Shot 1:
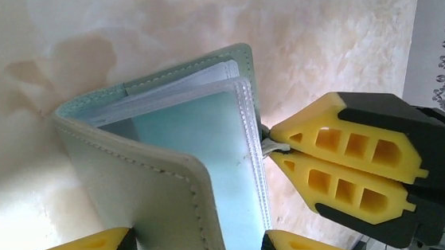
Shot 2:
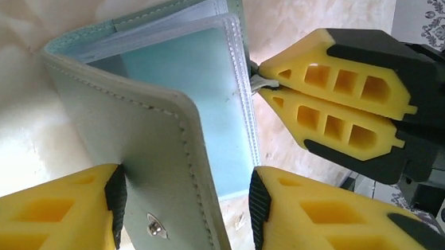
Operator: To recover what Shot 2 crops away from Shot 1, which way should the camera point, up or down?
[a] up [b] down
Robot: [a] up
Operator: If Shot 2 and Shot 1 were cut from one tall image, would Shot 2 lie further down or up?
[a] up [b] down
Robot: [b] down
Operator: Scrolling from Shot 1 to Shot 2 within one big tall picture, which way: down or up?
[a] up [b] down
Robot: [b] down
